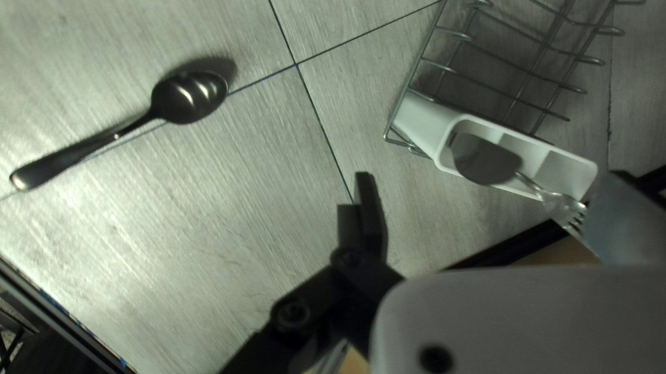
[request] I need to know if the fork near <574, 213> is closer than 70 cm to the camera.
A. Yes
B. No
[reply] A.
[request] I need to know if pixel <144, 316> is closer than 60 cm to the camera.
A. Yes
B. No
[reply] A.
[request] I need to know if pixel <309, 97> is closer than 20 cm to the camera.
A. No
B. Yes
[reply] A.
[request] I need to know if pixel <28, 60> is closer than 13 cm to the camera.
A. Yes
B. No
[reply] B.
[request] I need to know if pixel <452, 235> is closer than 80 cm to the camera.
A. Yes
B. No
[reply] A.
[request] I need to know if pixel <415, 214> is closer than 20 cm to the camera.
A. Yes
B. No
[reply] B.
